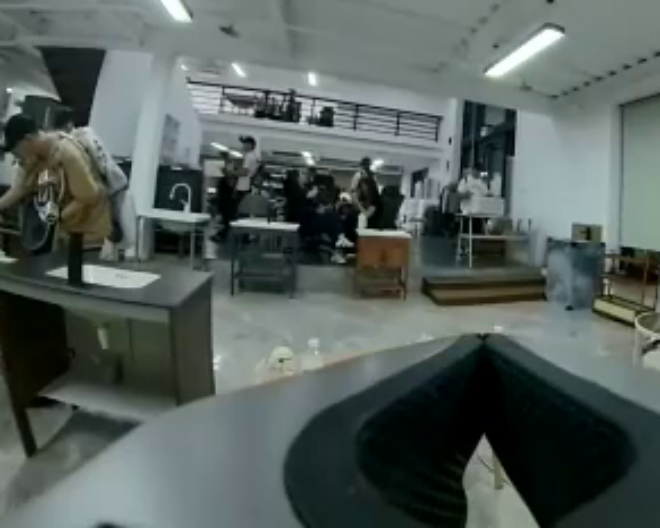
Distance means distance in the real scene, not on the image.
Operator: Calculate the distance from the point at (595, 157) to the point at (325, 252).
Robot: 12.5 feet.
Operator: So how far is the point at (534, 23) from the point at (318, 304)?
Robot: 11.7 feet.
Operator: Guess how far the point at (597, 331) is from the lens.
Robot: 8.5 feet.
Operator: From where this photo was taken, how far away is the point at (318, 304)?
Robot: 12.8 feet.
Operator: Can you see whether the point at (534, 23) or the point at (429, 313) is farther from the camera?
Robot: The point at (429, 313).
Operator: The point at (350, 23) is how far from the camera?
Robot: 9.8 feet.
Operator: Which sits in front relative to the camera, the point at (595, 157) or the point at (325, 252)?
Robot: The point at (595, 157).
